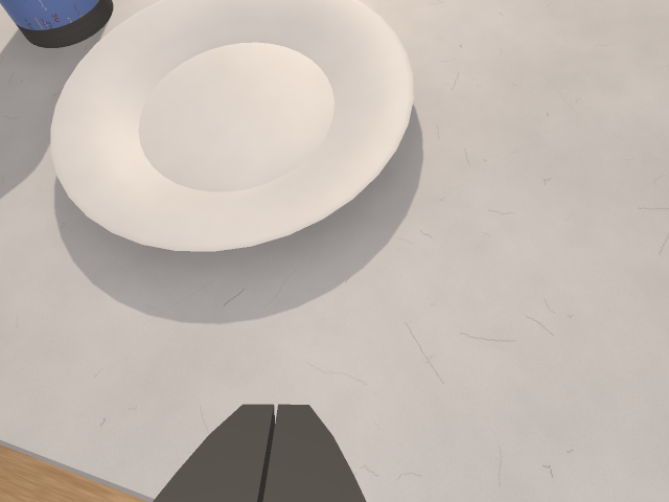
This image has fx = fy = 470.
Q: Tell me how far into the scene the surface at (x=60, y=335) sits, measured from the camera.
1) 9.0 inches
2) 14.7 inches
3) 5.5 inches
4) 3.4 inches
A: 1) 9.0 inches
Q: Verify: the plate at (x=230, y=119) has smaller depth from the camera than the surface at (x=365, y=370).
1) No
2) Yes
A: 1) No
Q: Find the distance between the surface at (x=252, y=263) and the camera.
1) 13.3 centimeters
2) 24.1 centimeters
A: 2) 24.1 centimeters
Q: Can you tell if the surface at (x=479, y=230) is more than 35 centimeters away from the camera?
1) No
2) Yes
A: 1) No
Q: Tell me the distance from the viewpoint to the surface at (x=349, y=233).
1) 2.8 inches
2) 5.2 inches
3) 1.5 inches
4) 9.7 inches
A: 4) 9.7 inches
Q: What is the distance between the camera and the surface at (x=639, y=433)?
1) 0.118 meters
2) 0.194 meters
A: 2) 0.194 meters
